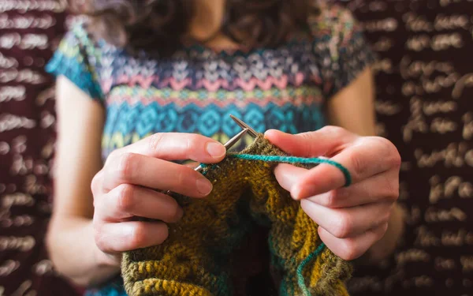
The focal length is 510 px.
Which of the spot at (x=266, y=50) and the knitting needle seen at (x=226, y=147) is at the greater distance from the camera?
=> The spot at (x=266, y=50).
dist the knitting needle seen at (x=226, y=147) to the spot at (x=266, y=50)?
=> 17.2cm.
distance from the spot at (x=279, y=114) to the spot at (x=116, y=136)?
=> 14.4cm.
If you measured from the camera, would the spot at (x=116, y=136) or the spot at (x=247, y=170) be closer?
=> The spot at (x=247, y=170).
